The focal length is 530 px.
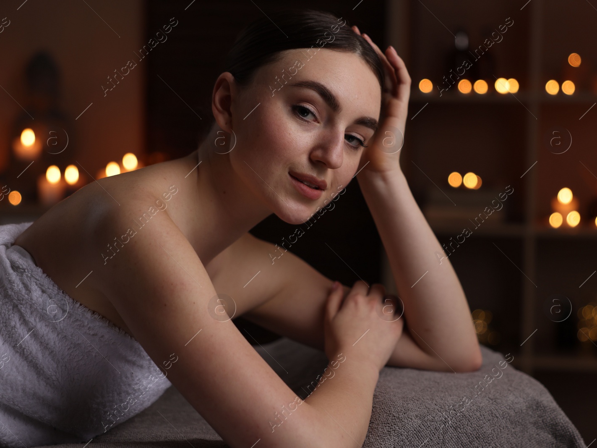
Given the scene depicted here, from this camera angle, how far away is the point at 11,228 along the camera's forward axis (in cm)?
93

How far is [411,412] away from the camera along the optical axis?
77 cm

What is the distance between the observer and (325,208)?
2.57 meters

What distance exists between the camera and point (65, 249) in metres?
0.77

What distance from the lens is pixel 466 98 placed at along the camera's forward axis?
2347mm

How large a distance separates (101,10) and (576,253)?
8.92ft

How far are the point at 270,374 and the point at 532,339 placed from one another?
87.7 inches

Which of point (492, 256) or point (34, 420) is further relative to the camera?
point (492, 256)

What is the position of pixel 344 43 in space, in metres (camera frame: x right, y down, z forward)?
(0.08, -0.29, 0.86)

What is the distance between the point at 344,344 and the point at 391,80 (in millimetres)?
529

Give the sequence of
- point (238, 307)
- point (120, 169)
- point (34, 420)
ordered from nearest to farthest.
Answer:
point (34, 420)
point (238, 307)
point (120, 169)

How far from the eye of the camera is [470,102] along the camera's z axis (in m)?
2.52

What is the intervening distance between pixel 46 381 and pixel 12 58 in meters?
2.43

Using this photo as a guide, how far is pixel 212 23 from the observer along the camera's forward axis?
105 inches

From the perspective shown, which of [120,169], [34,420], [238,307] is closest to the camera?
[34,420]

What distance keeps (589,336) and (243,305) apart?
6.54 ft

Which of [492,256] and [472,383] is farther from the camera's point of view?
[492,256]

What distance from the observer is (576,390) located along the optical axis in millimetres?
2619

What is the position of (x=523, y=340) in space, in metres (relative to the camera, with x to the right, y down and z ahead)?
(1.03, 0.53, 2.38)

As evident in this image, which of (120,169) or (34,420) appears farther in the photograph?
(120,169)

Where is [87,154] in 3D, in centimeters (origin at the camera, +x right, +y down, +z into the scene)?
(-111, -37, 280)

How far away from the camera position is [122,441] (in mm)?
823

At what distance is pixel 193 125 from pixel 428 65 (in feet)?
4.01
